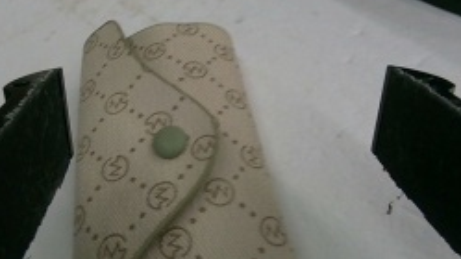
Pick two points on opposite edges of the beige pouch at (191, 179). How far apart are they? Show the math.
Physical size ≈ 5.6 cm
Endpoints: (79, 177), (269, 181)
Apparent size = √((269 − 79)² + (181 − 177)²) = 190 px
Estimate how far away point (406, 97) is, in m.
0.094
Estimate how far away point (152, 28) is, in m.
0.157
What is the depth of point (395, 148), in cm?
9.8
